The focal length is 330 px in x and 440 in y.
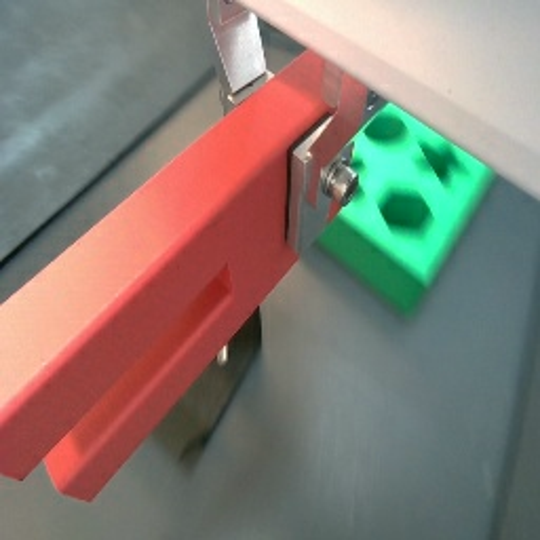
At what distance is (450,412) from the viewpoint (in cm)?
27.9

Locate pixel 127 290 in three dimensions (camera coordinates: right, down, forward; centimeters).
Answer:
(-4.0, 0.4, 9.7)

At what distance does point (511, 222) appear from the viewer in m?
0.372

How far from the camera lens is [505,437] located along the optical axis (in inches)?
10.52

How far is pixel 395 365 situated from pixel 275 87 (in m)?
0.236

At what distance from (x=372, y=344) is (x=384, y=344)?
0.012 meters

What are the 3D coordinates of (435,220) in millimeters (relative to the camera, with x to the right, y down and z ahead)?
(165, -36, 314)

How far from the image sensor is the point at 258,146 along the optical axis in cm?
11.9

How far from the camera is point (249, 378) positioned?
0.301 metres

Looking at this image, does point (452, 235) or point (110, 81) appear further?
point (110, 81)

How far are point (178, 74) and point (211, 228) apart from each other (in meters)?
0.469

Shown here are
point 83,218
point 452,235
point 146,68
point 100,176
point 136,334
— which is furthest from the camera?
point 146,68

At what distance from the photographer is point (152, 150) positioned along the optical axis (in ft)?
1.515

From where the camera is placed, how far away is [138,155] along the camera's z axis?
1.506 feet

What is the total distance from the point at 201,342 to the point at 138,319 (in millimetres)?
40

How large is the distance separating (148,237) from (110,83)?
432 mm

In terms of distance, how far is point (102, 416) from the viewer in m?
0.123

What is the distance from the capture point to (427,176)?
343 millimetres

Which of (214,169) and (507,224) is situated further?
(507,224)

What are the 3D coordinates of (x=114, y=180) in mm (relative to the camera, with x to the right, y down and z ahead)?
(-198, -90, 437)

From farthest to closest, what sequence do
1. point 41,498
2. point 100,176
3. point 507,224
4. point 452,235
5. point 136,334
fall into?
point 100,176
point 507,224
point 452,235
point 41,498
point 136,334

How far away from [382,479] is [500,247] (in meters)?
0.239

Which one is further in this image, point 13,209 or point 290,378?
point 13,209
